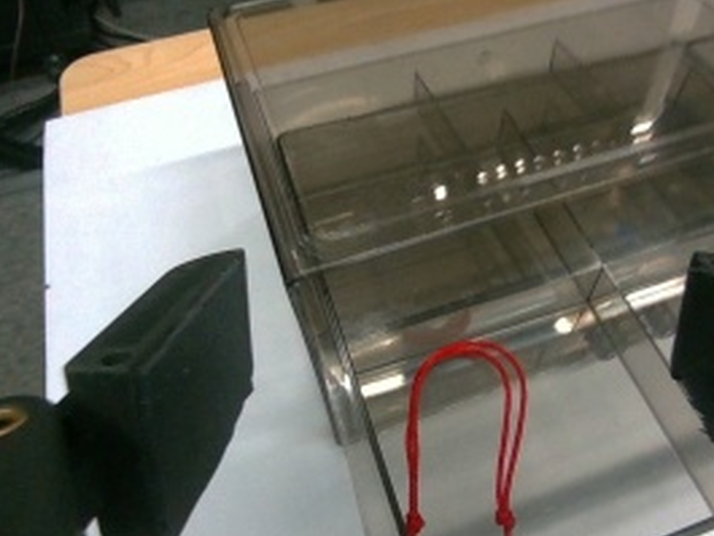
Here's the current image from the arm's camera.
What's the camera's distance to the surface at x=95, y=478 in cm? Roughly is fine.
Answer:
~7 cm.
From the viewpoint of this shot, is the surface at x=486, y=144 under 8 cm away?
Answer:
No.
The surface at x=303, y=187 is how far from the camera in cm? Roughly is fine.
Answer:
~16 cm.
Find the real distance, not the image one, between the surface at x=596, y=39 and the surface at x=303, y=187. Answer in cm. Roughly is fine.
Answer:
~18 cm.
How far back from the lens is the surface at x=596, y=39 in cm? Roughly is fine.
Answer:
~26 cm.
